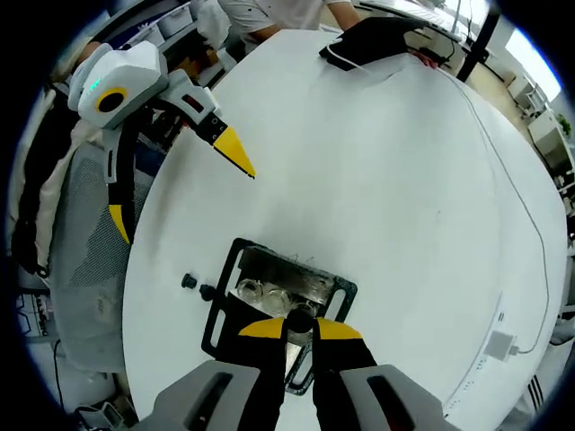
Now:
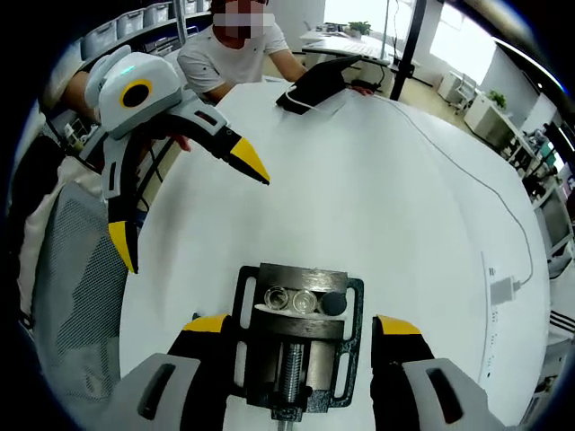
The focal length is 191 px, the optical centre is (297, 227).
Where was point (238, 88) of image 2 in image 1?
[281, 34]
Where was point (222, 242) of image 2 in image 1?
[224, 207]
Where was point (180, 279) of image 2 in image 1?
[180, 237]
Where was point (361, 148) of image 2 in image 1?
[408, 126]
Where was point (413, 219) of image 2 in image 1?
[442, 231]
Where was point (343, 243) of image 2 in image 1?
[350, 238]
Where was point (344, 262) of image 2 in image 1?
[344, 260]
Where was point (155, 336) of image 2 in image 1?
[154, 284]
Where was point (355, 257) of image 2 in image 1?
[358, 257]
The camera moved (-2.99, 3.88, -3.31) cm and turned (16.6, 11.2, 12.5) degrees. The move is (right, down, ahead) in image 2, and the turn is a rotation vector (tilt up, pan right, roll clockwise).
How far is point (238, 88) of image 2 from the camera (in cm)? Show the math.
Match in image 1: (281, 34)
Lens distortion: too large to triangulate
Estimated depth ≈ 41.7 cm
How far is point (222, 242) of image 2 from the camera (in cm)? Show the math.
Match in image 1: (224, 207)
Lens distortion: small
Without the rotation = (224, 207) rotated by (-16.6, -11.2, -12.5) degrees = (178, 287)
Shift in y = 287 - 242 = 45 px
Pixels from centre = 287 - 227 = 60 px
Depth = (focal length × move down - pixels from centre × move ahead) / shift = (191 × 3.88 - 60 × (-3.31)) / 45 = (741.08 - (-198.6)) / 45 = 939.68 / 45 = 20.9 cm
